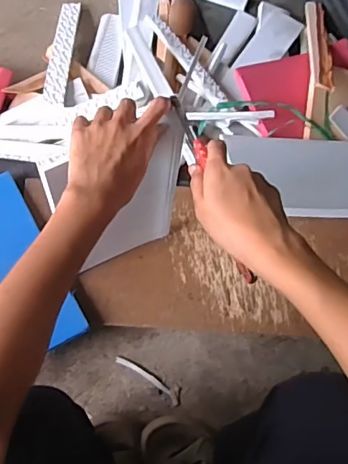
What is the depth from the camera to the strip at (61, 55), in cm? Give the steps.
Edge pixels: (70, 3), (52, 104)
Physical size parallel to the image plane ≈ 18.6 cm
Size in the image = √((70 − 52)² + (104 − 3)²) = 103 px
Focal length ≈ 490 px
Depth = focal length × physical size ÷ size in the image = 490 × 18.6 ÷ 103 = 88.5 cm
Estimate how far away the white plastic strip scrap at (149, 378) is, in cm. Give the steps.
Edge pixels: (117, 356), (180, 403)
Physical size parallel to the image plane ≈ 11.9 cm
Size in the image = √((180 − 117)² + (403 − 356)²) = 79 px
Depth = focal length × physical size ÷ size in the image = 490 × 11.9 ÷ 79 = 73.8 cm
